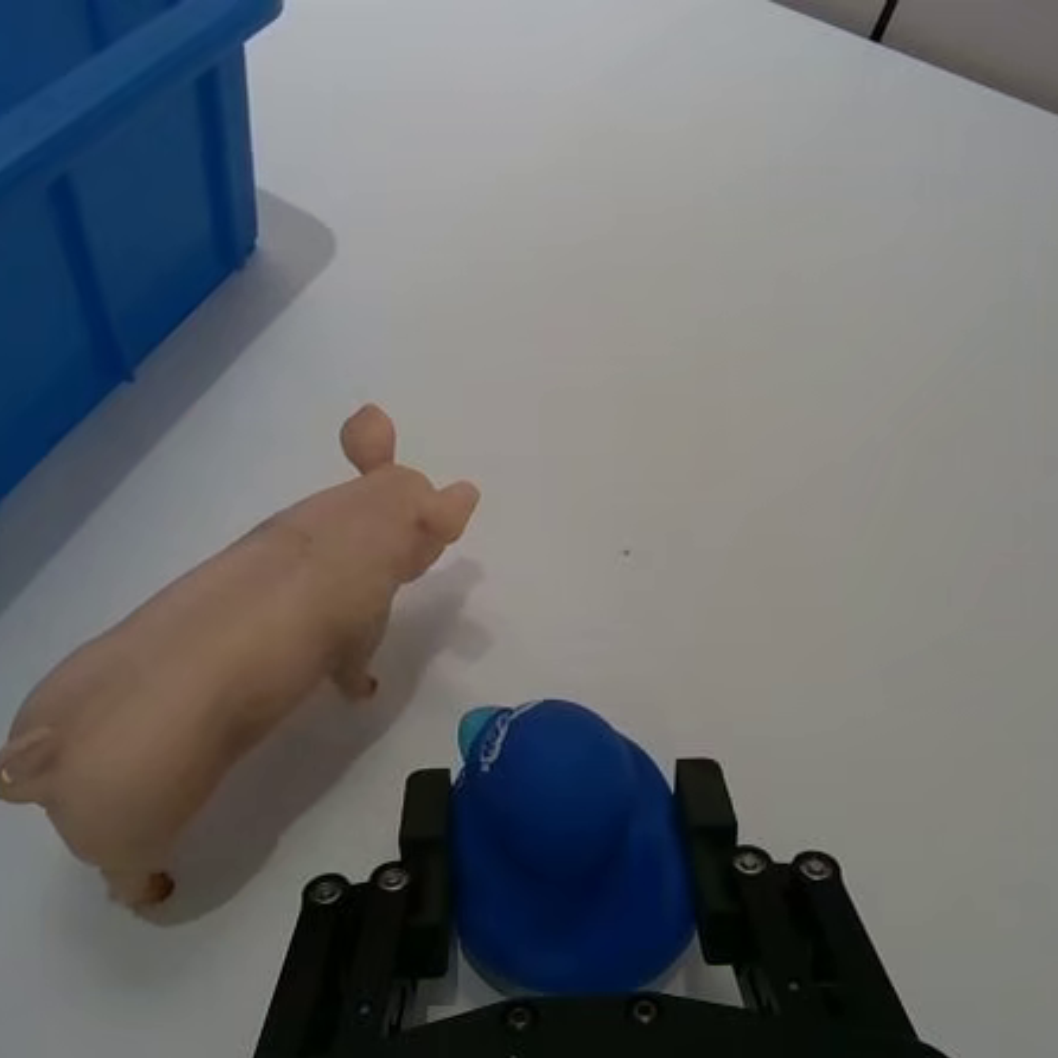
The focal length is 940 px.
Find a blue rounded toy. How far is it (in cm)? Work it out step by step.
Position in the image: (568, 867)
Edges: (455, 853), (680, 841)
Span in the image = √((680 − 455)² + (853 − 841)²) = 225 px
Physical span ≈ 3.7 cm
Distance from the camera = focal length × physical span / span in the image = 940 × 3.7 / 225 = 15.5 cm
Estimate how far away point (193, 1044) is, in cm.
15.4
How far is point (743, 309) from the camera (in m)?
0.28
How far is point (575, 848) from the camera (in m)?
0.15
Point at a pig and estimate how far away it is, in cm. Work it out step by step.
Position in the image: (238, 653)
Edges: (60, 835), (422, 472)
Span in the image = √((422 − 60)² + (835 − 472)²) = 513 px
Physical span ≈ 8.2 cm
Distance from the camera = focal length × physical span / span in the image = 940 × 8.2 / 513 = 15.0 cm
